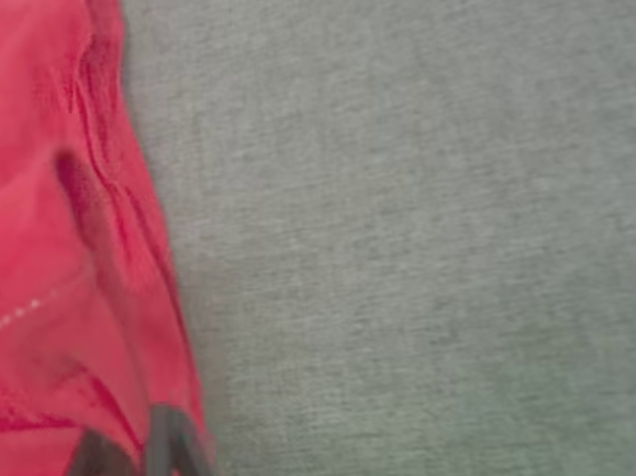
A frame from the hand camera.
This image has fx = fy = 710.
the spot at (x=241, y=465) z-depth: 0.14 m
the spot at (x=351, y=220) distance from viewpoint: 0.17 m
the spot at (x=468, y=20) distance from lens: 0.19 m
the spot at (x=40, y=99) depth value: 0.18 m
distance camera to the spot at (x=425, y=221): 0.16 m
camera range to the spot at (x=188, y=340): 0.15 m
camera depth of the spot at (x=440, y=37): 0.19 m
